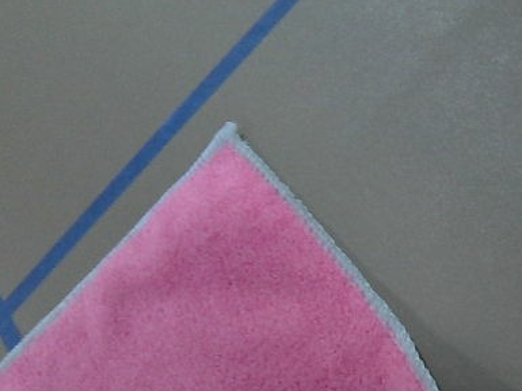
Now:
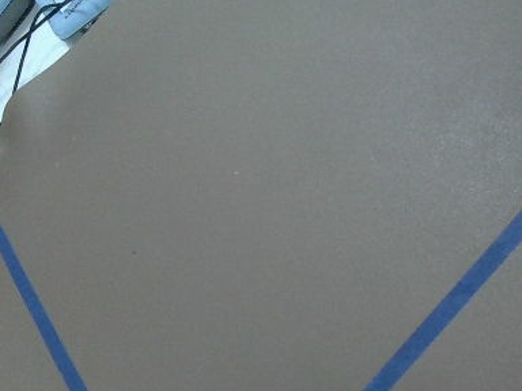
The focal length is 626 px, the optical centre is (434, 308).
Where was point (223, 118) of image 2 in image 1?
out of view
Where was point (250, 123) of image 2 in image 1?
out of view
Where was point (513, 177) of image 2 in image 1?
out of view
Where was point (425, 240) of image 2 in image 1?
out of view
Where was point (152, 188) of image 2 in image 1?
out of view
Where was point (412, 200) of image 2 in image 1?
out of view
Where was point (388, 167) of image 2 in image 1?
out of view
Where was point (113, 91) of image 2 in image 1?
out of view
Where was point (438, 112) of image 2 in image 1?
out of view
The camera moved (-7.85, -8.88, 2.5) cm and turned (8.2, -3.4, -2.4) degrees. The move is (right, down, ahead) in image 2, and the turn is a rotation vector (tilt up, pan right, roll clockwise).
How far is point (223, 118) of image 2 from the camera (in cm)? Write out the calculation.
Same point in image 1: out of view, so can't triangulate
Depth ≈ 37.2 cm
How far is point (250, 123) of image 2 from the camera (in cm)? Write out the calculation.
Same point in image 1: out of view, so can't triangulate
Depth ≈ 36.1 cm
